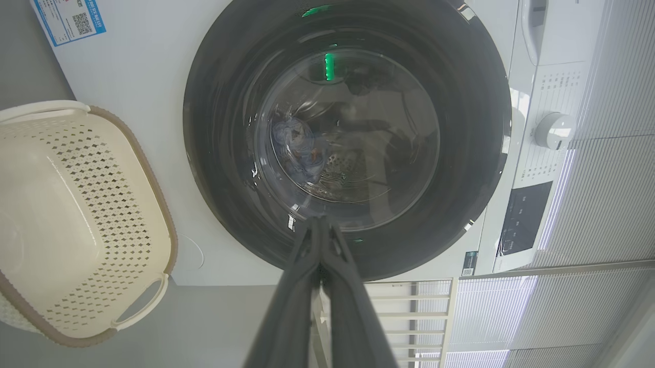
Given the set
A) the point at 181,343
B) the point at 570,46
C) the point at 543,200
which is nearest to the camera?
the point at 570,46

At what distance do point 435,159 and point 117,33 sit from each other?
0.502 m

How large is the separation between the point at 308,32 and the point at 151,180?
33.5cm

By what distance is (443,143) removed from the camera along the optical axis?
0.359m

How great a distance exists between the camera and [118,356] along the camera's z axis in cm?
42.3

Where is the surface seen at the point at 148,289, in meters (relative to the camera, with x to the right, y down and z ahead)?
(-0.293, 0.180, 0.394)

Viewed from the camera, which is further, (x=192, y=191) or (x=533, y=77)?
(x=192, y=191)

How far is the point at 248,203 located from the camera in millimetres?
391

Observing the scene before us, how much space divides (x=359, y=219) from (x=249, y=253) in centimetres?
23.6

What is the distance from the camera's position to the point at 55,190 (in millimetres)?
368

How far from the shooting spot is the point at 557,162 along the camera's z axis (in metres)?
0.363

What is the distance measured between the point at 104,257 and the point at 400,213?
0.515 m

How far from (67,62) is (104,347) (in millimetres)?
477

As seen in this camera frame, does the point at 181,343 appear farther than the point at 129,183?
Yes

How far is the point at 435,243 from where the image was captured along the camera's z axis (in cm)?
39.6

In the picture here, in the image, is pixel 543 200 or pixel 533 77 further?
pixel 543 200

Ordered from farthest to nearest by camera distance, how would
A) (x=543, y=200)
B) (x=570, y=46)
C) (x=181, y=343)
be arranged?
(x=181, y=343) > (x=543, y=200) > (x=570, y=46)

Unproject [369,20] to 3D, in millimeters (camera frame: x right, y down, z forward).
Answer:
(51, -195, 301)

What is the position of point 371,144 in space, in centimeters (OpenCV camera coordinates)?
(7.2, -5.6, 40.6)

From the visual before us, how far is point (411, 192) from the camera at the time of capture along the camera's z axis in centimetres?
39.9

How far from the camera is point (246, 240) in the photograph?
40.6cm

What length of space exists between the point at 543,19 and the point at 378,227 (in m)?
0.349

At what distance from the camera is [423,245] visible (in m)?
0.401
